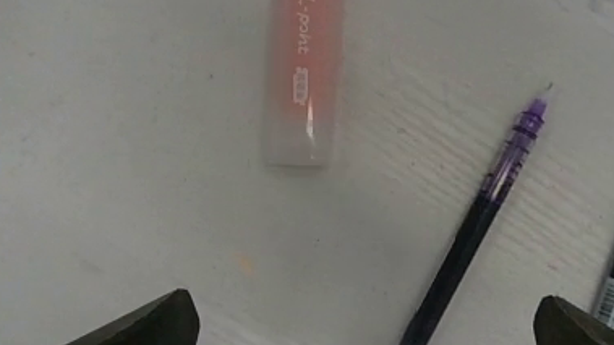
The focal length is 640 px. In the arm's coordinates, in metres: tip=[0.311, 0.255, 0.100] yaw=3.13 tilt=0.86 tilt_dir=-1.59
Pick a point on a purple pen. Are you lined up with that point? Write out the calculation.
Purple pen: pixel (499, 180)
Where the gripper would land if lowered vertically: (373, 278)
Gap right in the picture ≈ 0.045 m
Gap up in the picture ≈ 0.036 m
Picture right, in the arm's axes = (cos(yaw), sin(yaw)) = (cos(3.13), sin(3.13)) = (-1.000, 0.012)
Picture up, in the arm's axes = (-sin(yaw), cos(yaw)) = (-0.012, -1.000)
Move = gap right × picture right + gap up × picture up = 0.045 × (-1.000, 0.012) + 0.036 × (-0.012, -1.000) = (-0.045, -0.035) m
New position = tip + move = (0.311, 0.255) + (-0.045, -0.035) = (0.266, 0.220) m
Distance to move = √((-0.045)² + (-0.035)²) = 0.057 m
Lined up (within 0.02 m)? 0.057 ≥ 0.02, so no
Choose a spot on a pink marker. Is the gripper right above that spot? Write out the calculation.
Pink marker: pixel (305, 59)
Where the gripper would land if lowered vertically: (373, 278)
Gap right in the picture ≈ -0.023 m
Gap up in the picture ≈ 0.076 m
Picture right, in the arm's axes = (cos(yaw), sin(yaw)) = (cos(3.13), sin(3.13)) = (-1.000, 0.012)
Picture up, in the arm's axes = (-sin(yaw), cos(yaw)) = (-0.012, -1.000)
Move = gap right × picture right + gap up × picture up = -0.023 × (-1.000, 0.012) + 0.076 × (-0.012, -1.000) = (0.022, -0.076) m
New position = tip + move = (0.311, 0.255) + (0.022, -0.076) = (0.333, 0.179) m
Distance to move = √(0.022² + (-0.076)²) = 0.079 m
Lined up (within 0.02 m)? 0.079 ≥ 0.02, so no
